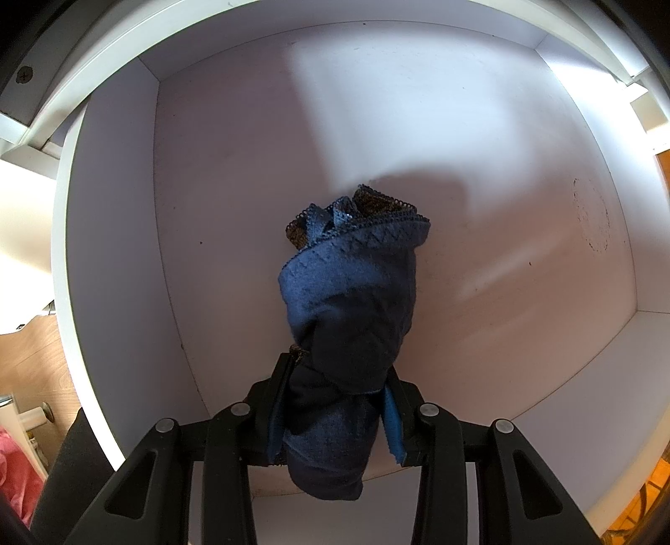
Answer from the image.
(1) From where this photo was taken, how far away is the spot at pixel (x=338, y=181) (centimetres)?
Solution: 12.6 cm
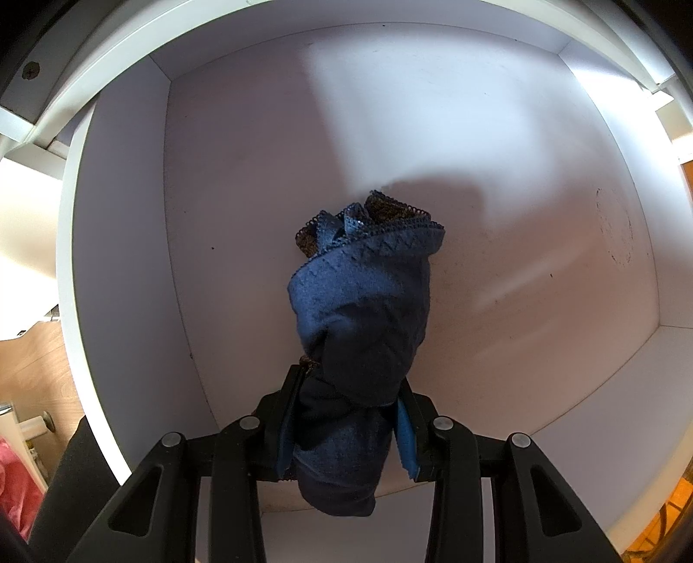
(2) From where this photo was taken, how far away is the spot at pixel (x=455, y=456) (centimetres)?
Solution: 5.3 cm
